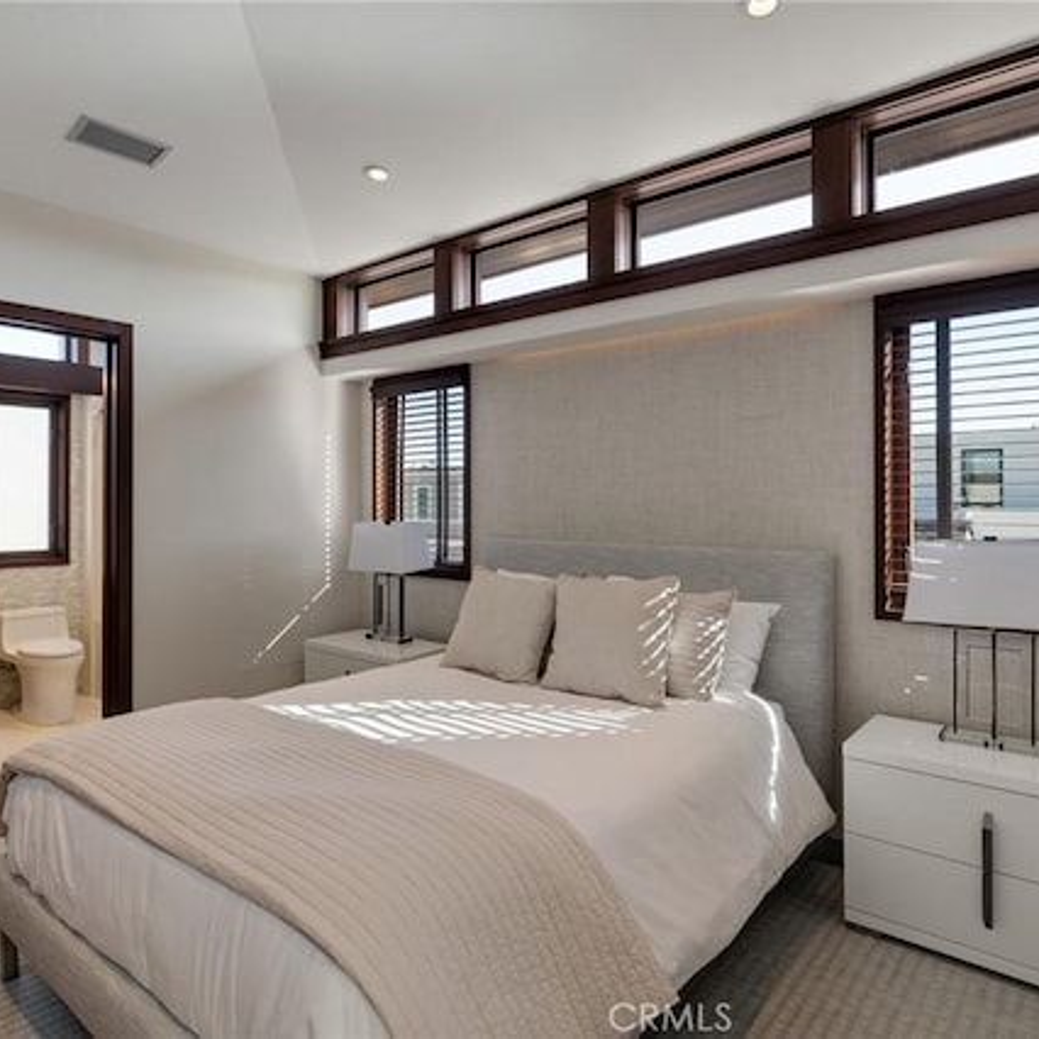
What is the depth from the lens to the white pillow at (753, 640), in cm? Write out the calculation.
Opposite edges: (758, 601), (729, 690)
True size across the view ≈ 36.4 cm
Size in pixels = √((758 - 729)² + (690 - 601)²) = 94 px
Focal length ≈ 760 px
Distance = focal length × true size / size in pixels = 760 × 36.4 / 94 = 294.3 cm
